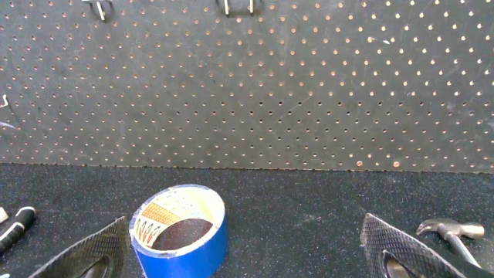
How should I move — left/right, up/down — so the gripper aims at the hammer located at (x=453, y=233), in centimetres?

right by 21.3 centimeters, down by 13.3 centimeters

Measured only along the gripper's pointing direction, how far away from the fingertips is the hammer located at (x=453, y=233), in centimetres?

11.4 centimeters

